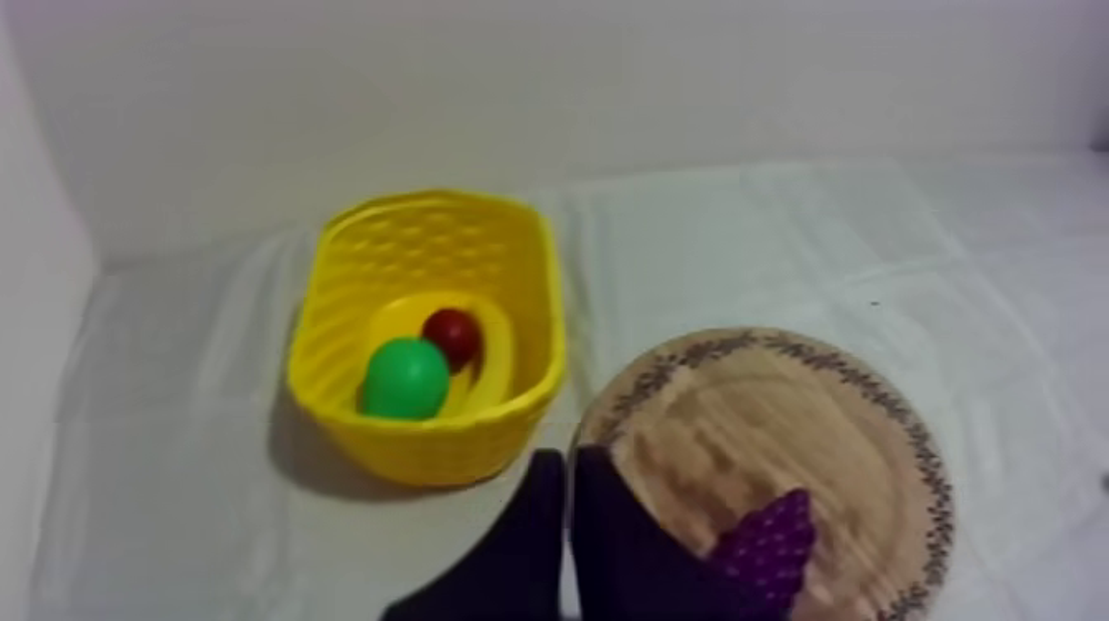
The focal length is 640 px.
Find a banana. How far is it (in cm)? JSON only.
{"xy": [494, 362], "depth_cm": 54.7}
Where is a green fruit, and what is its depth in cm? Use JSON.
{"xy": [406, 379], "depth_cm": 47.5}
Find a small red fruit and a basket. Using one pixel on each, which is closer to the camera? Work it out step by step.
Small red fruit: at (453, 336), depth ≈ 54.5 cm
Basket: at (423, 450), depth ≈ 43.0 cm
Depths: 43.0 < 54.5
Closer: basket
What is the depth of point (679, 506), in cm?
47.1
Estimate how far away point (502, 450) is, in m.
0.458
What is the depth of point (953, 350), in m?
0.541
